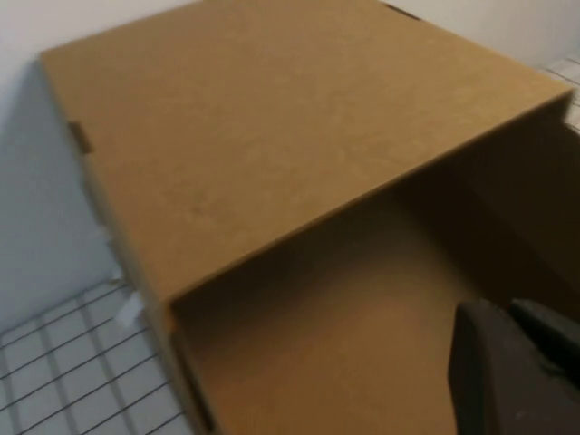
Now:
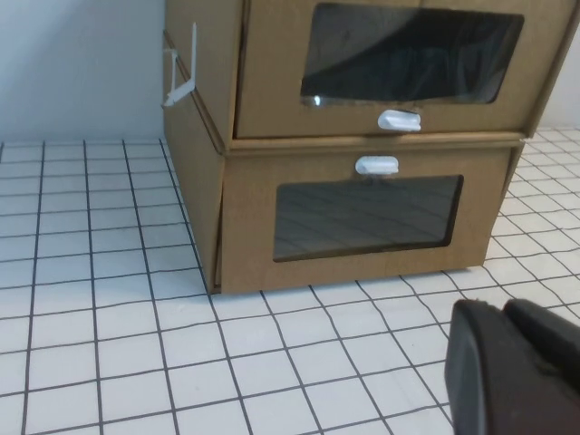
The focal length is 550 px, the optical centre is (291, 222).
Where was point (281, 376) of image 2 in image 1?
out of view
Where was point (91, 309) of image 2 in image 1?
out of view
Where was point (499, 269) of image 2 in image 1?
hidden
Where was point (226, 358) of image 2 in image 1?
out of view
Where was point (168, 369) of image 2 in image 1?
out of view
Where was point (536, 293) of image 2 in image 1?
hidden
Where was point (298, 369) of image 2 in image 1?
out of view
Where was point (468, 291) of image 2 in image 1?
hidden
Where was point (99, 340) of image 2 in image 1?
out of view
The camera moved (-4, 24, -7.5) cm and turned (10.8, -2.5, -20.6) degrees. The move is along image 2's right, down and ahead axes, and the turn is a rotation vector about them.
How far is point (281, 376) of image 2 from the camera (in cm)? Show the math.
Same point in image 1: out of view, so can't triangulate
Depth ≈ 42.3 cm
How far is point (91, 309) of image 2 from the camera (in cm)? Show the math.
Same point in image 1: out of view, so can't triangulate
Depth ≈ 46.6 cm
